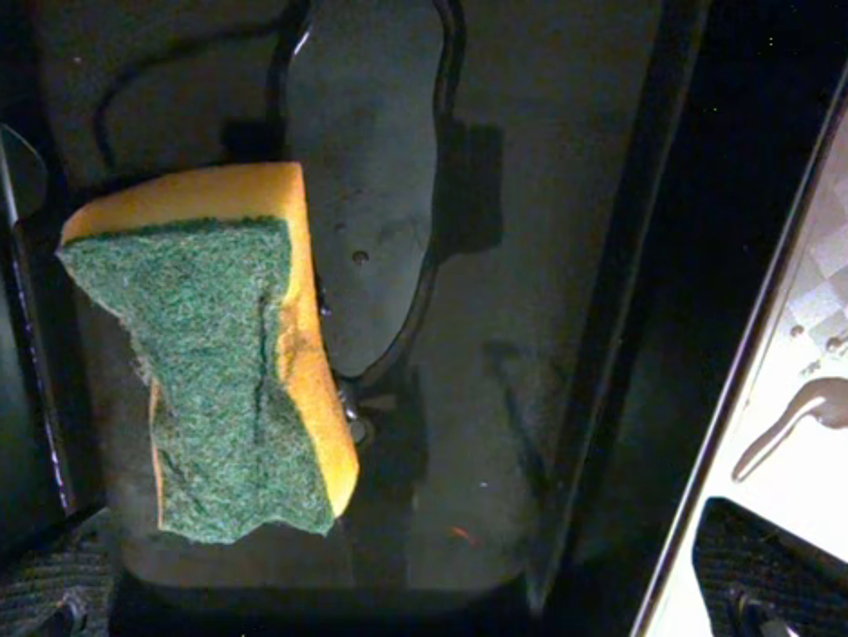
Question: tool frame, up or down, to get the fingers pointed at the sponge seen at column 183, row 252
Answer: up

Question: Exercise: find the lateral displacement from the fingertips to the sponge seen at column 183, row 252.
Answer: left: 1.9 inches

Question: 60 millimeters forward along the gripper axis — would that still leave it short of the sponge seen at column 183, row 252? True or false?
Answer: false

